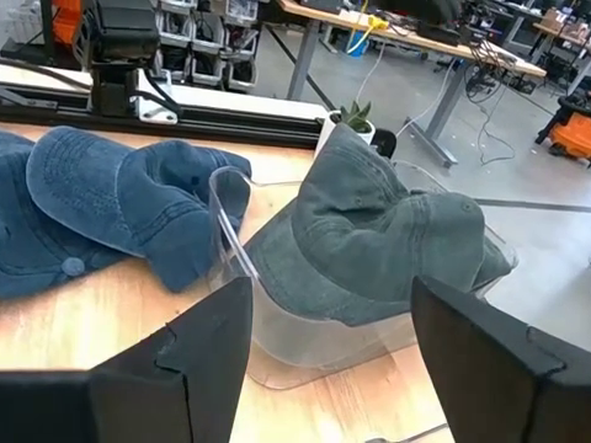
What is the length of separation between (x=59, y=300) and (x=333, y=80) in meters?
3.545

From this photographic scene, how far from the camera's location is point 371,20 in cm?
213.1

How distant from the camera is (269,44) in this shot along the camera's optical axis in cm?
368.3

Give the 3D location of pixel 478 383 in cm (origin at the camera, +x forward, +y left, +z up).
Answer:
(7.3, -3.4, -3.0)

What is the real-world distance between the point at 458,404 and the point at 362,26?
2.274m

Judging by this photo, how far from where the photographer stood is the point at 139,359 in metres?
0.062

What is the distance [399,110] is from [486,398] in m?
3.631

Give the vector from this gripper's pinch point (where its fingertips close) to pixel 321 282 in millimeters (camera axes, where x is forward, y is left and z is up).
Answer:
(202, -11, -28)

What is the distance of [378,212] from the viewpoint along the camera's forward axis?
366mm

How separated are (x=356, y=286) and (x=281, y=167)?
1.010 ft

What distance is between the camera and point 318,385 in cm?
32.4

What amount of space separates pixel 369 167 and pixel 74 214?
26.7 cm

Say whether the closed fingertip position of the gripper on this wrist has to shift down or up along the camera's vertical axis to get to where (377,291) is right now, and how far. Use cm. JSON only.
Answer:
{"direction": "down", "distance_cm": 3.4}

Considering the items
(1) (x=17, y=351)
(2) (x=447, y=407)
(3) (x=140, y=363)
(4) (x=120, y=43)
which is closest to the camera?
(3) (x=140, y=363)

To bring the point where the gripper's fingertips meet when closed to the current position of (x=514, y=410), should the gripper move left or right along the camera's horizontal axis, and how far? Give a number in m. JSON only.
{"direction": "right", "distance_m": 0.026}

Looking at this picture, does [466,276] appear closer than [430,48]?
Yes

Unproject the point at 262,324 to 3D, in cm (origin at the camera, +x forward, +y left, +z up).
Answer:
(28.1, 2.3, -7.3)

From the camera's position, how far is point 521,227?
8.107 feet

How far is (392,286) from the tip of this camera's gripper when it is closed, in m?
0.206

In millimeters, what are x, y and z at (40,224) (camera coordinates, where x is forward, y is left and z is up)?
(344, 224, -3)

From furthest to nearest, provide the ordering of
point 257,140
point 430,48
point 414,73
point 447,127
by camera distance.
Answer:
point 414,73 → point 447,127 → point 430,48 → point 257,140

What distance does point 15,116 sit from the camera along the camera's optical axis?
478mm

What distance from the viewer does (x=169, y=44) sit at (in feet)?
6.521

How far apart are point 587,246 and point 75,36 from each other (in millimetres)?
2950

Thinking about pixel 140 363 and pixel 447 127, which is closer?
pixel 140 363

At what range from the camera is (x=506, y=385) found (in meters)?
0.065

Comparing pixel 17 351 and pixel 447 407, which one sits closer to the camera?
pixel 447 407
